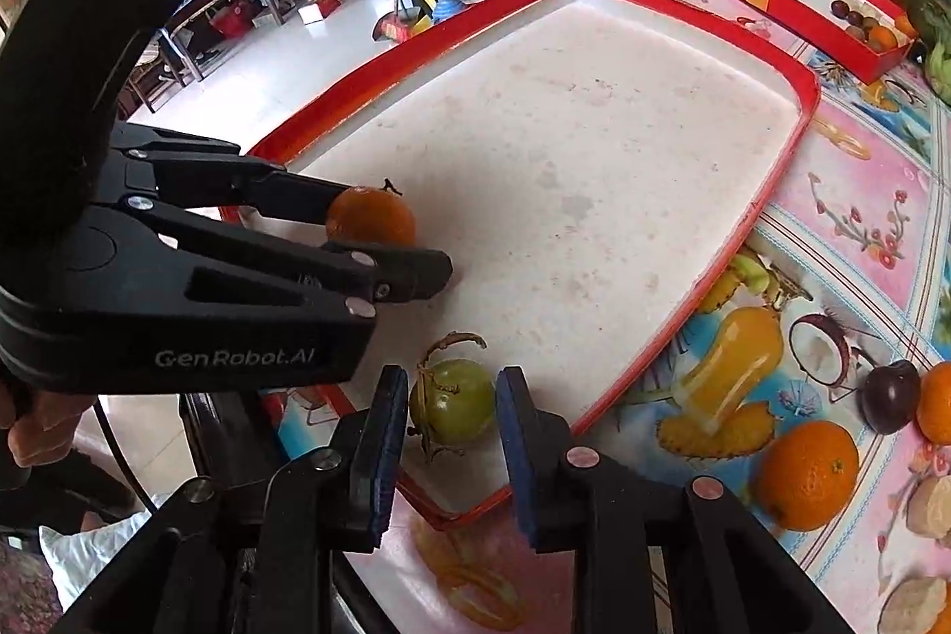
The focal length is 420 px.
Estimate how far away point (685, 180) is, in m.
0.170
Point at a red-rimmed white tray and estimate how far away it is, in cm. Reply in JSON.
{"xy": [592, 138], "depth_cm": 19.4}
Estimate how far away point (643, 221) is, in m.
0.164
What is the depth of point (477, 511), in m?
0.099
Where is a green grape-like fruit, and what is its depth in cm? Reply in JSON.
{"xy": [457, 387], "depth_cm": 11.7}
